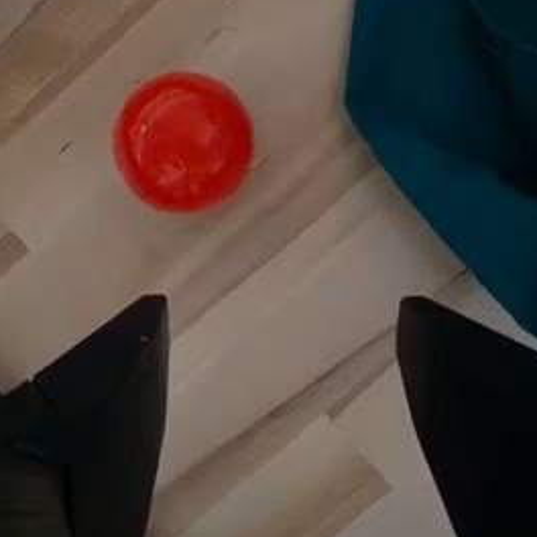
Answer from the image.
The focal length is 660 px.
(1) If the red ball were nudged away from the picture's centre line, which way would it travel, left or right? Format: JSON
Solution: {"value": "left"}
(2) If the red ball were slid sideways to the farther side edge of the photo, which edge would it reach, right or left? Format: JSON
Solution: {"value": "right"}
